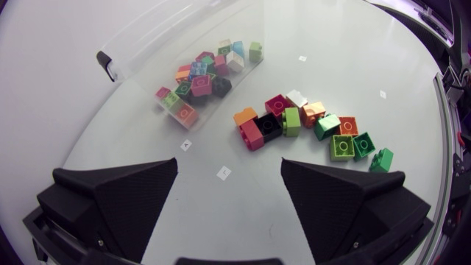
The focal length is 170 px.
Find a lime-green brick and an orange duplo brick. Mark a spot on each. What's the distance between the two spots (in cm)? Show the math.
Lime-green brick: pixel (290, 115), depth ≈ 22.2 cm
Orange duplo brick: pixel (247, 115), depth ≈ 24.0 cm
Gap across the image ≈ 5.9 cm
Depth gap = 24.0 - 22.2 = 1.8 cm
Total distance = √(gap across the image² + depth gap²) = √(5.9² + 1.8²) = 6.2 cm
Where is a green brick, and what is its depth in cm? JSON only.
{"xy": [342, 151], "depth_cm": 18.6}
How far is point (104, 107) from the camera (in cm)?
42.0
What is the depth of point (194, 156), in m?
0.260
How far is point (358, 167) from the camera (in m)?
0.182
